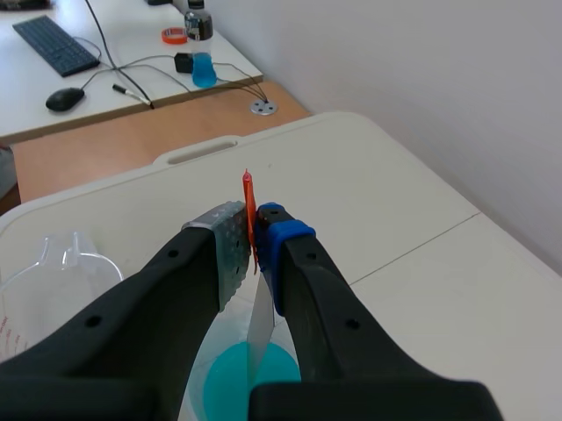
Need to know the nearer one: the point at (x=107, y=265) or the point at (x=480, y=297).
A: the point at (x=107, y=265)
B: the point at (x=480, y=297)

A

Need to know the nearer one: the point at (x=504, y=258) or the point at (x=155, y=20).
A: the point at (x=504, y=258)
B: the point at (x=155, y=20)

A

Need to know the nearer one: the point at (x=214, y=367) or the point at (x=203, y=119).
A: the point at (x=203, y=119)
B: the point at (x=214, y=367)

B

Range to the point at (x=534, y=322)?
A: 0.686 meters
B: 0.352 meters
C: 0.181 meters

B

